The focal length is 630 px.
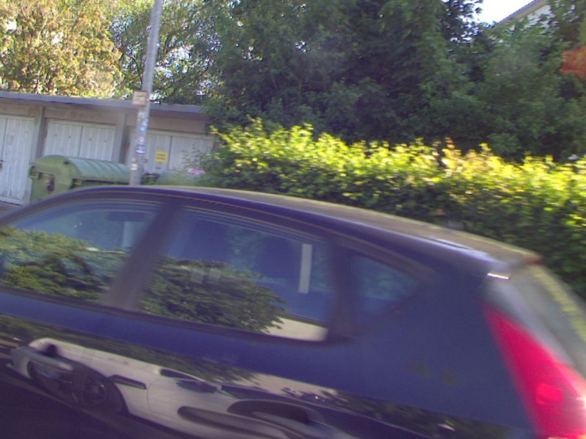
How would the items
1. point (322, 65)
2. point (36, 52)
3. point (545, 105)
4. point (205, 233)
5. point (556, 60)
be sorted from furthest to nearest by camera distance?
point (36, 52) → point (322, 65) → point (545, 105) → point (556, 60) → point (205, 233)

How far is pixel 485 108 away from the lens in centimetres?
1107

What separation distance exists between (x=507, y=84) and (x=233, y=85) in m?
5.25

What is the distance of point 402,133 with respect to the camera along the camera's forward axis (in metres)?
12.0

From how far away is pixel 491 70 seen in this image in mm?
12493

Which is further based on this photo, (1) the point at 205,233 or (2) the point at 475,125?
(2) the point at 475,125

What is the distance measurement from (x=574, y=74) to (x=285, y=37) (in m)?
5.42

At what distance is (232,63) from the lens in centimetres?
1293

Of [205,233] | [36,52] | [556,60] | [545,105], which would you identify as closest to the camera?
[205,233]

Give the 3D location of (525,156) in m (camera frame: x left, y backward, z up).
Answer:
(-4.02, -11.25, 1.07)

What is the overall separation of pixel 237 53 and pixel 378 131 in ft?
10.6

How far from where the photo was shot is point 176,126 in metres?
14.1

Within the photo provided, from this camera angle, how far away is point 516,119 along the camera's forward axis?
12.5 metres

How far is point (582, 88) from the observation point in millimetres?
11354

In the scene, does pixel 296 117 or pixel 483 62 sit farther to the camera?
pixel 296 117

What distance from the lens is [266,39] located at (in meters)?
11.5

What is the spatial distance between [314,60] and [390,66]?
2030 mm

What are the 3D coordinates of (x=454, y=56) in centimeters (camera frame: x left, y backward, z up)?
(-315, -1251, 309)

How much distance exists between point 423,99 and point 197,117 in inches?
187

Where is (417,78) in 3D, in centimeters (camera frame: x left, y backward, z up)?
(-244, -1257, 269)

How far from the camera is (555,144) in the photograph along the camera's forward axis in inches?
451

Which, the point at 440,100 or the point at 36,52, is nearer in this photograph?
the point at 440,100

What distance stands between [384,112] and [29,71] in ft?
63.4
